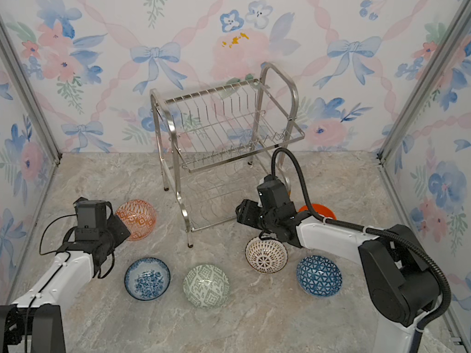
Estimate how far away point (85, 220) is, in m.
0.700
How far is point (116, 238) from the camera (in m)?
0.818
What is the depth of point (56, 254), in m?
0.633
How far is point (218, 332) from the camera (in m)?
0.849
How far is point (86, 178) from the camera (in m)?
1.163
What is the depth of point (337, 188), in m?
1.131
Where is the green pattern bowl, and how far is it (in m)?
(211, 291), 0.903 m
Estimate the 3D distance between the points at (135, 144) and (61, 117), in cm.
25.8
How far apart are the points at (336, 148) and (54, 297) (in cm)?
107.5
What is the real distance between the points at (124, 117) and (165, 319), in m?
0.646
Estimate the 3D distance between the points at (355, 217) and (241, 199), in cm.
35.3
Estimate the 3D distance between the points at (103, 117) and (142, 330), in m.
0.675
